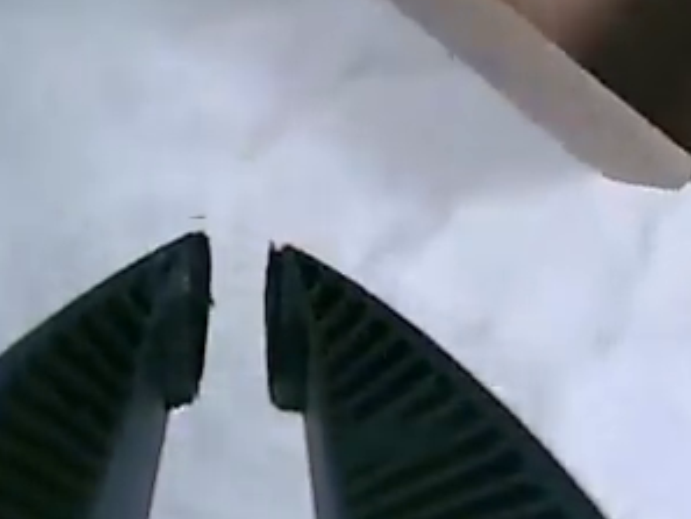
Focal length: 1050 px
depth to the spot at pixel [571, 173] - 23.8 centimeters
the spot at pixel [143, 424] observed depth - 11.4 centimeters
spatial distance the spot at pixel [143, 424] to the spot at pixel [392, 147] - 13.4 centimeters
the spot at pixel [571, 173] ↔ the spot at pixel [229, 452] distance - 9.9 centimeters
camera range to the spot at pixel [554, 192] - 23.8 centimeters
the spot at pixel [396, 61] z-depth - 23.7 centimeters
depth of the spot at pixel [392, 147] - 23.7 centimeters
